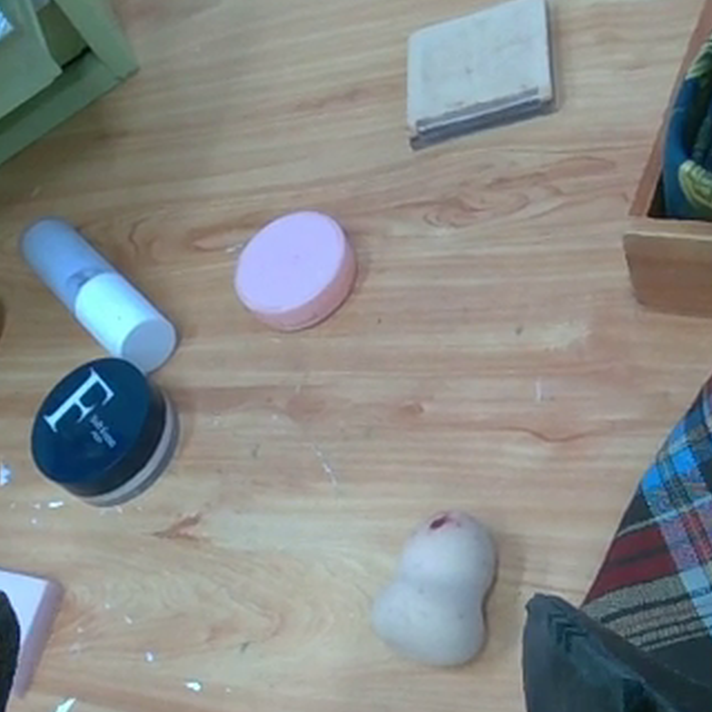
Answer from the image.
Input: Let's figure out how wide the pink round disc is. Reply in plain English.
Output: The pink round disc: about 5.4 centimetres.
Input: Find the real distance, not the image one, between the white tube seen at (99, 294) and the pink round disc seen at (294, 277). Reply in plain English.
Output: Looks like 9.8 centimetres.
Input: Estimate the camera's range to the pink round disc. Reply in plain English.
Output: Roughly 42.2 centimetres.
